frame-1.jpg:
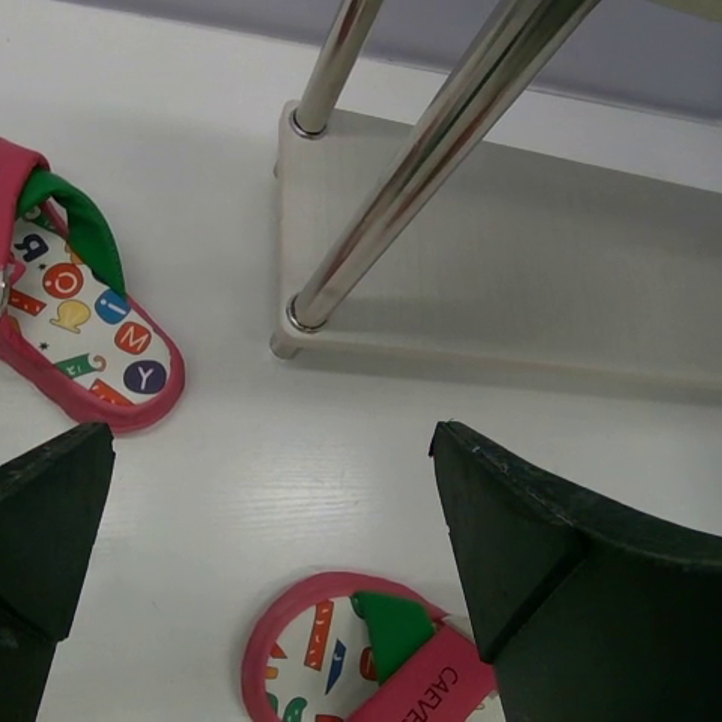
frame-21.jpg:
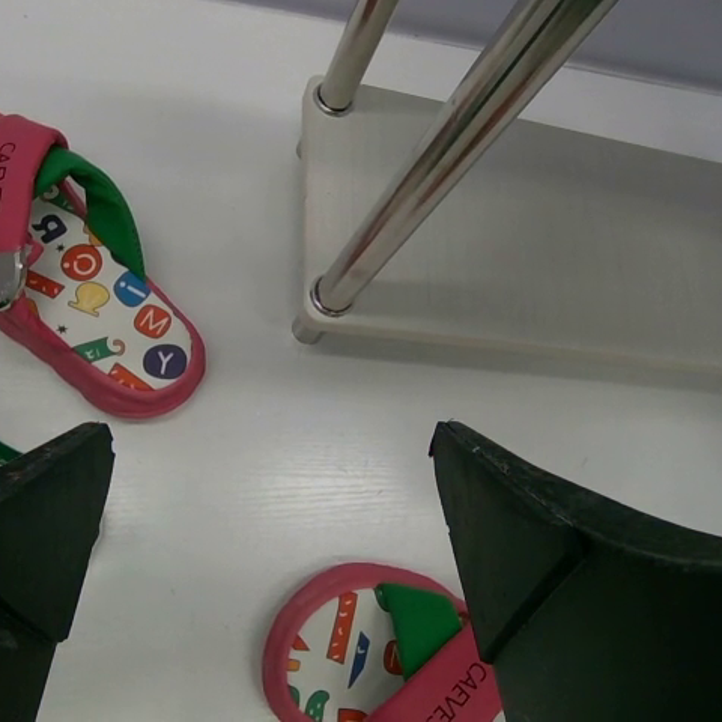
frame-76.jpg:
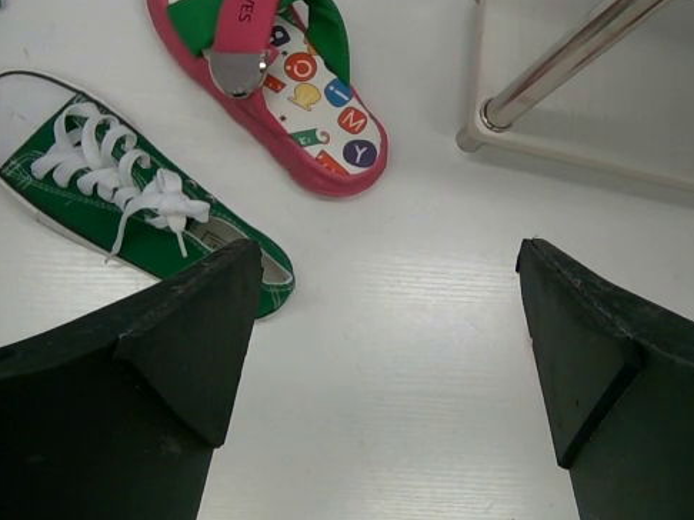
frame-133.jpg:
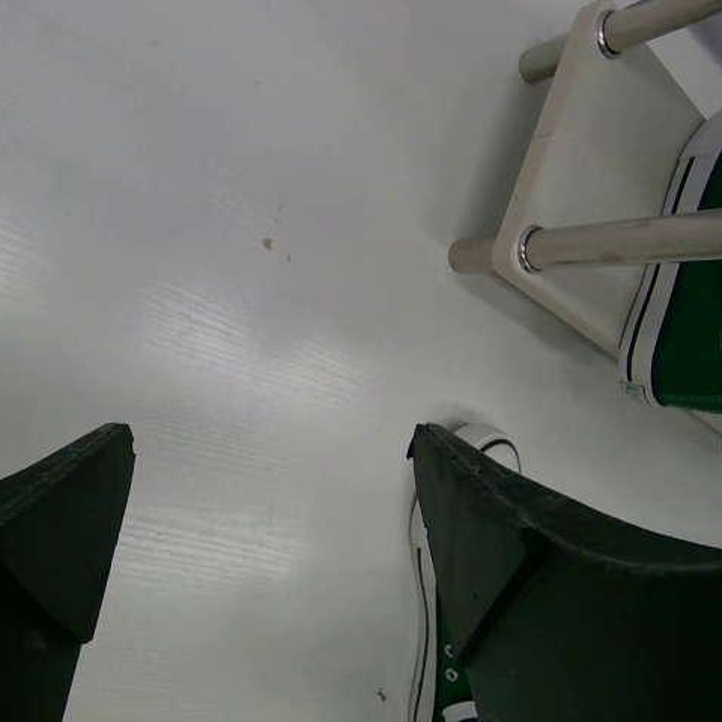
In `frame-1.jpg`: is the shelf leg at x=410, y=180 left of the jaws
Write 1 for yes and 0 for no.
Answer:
0
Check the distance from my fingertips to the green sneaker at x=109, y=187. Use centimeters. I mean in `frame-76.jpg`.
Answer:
28.0 cm
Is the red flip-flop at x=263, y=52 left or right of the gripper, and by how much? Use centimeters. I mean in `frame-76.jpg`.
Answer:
9.9 cm to the left
